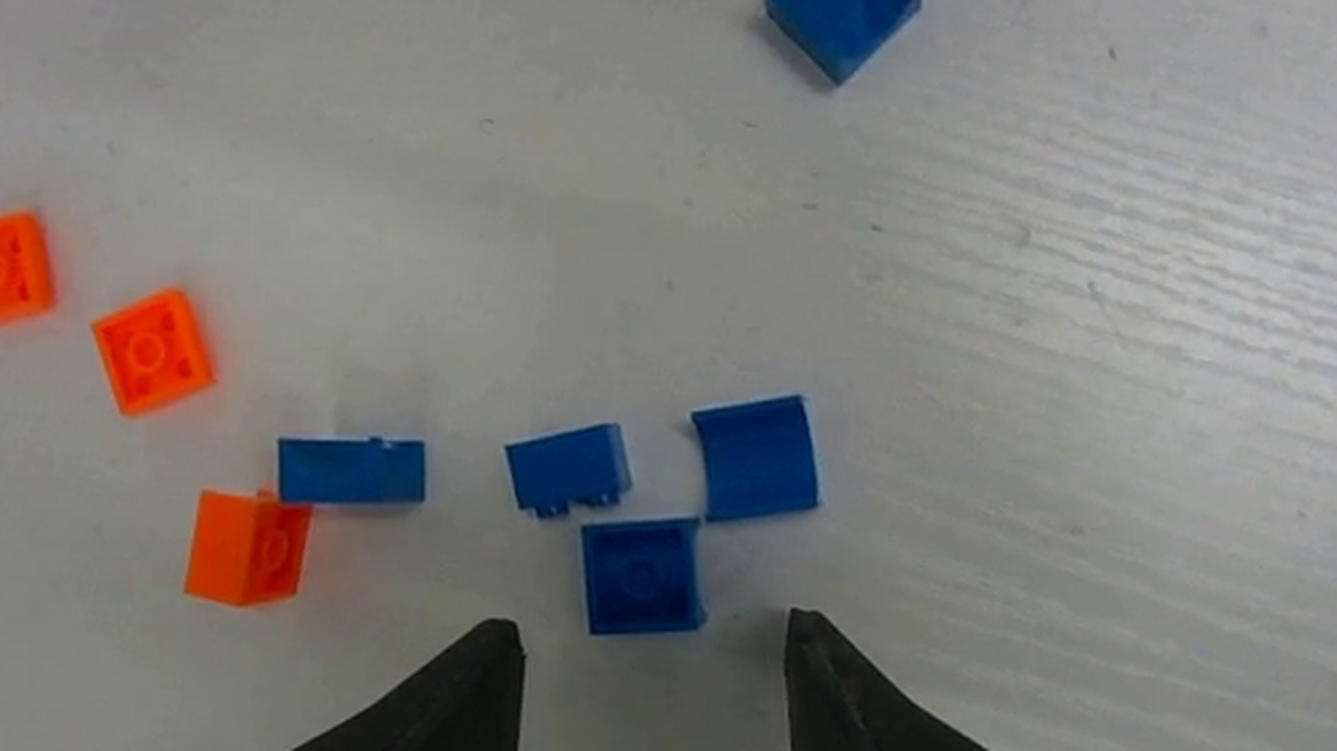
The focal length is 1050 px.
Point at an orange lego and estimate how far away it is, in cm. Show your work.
Pixel: (157, 362)
Edge pixels: (136, 303), (170, 401)
Apparent size = √((170 − 136)² + (401 − 303)²) = 104 px
Actual size ≈ 1.7 cm
Distance from the camera = focal length × actual size ÷ apparent size = 1050 × 1.7 ÷ 104 = 17.2 cm
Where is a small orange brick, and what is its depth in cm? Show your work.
Pixel: (250, 537)
Edge pixels: (237, 606), (257, 494)
Apparent size = √((257 − 237)² + (606 − 494)²) = 114 px
Actual size ≈ 1.7 cm
Distance from the camera = focal length × actual size ÷ apparent size = 1050 × 1.7 ÷ 114 = 15.7 cm
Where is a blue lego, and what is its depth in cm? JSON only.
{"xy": [839, 3], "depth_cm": 14.2}
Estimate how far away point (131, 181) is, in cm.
17.0
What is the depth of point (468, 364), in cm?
16.1
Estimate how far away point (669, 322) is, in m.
0.15
